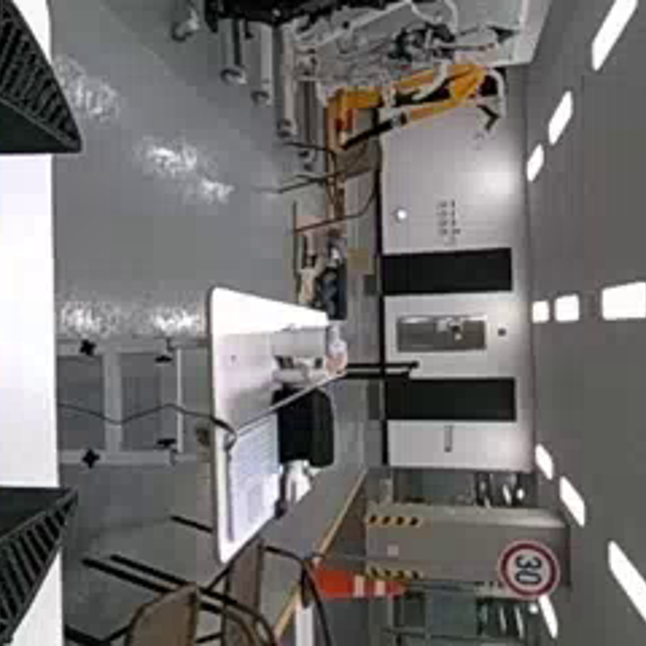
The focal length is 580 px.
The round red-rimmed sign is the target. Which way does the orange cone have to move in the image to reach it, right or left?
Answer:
Right
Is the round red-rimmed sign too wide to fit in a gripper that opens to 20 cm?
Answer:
Yes
